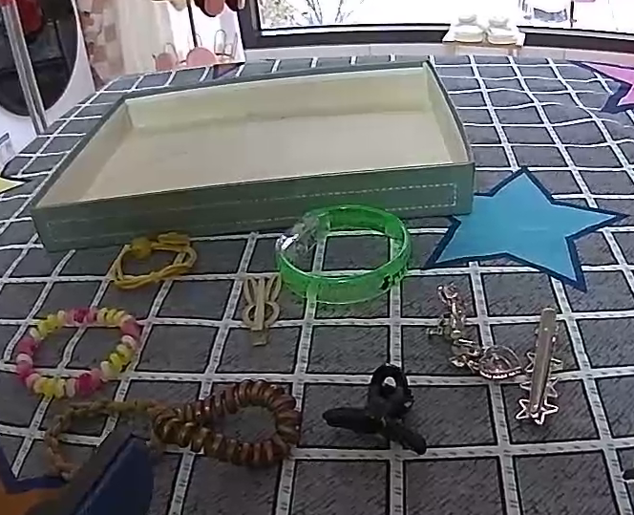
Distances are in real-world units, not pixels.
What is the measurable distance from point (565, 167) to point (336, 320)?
8.58 inches

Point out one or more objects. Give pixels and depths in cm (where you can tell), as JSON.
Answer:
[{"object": "dark bead bracelet", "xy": [228, 426]}, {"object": "green bangle", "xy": [345, 254]}, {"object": "empty grey-green tray", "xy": [262, 202], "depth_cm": 35.1}, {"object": "pink-yellow bead bracelet", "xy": [77, 352]}]

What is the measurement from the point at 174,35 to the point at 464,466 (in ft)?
7.063

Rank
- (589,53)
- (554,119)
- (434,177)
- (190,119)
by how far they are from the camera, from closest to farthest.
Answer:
1. (434,177)
2. (554,119)
3. (190,119)
4. (589,53)

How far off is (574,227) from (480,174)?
0.279 ft

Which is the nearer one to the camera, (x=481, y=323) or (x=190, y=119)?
(x=481, y=323)

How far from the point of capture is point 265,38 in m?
2.238

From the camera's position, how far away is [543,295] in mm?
286

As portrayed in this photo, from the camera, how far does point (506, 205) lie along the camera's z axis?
359 millimetres

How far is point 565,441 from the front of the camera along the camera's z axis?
0.697ft

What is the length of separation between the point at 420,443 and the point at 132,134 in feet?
1.386

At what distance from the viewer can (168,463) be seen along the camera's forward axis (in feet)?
0.758

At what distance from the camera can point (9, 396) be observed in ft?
0.887

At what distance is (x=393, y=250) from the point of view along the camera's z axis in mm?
332

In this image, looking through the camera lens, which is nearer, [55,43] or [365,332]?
[365,332]

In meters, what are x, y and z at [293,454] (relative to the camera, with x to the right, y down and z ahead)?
(-0.011, 0.079, 0.229)

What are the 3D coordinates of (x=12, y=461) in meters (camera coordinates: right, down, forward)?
(-0.146, 0.093, 0.238)

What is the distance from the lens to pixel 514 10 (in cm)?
200.7
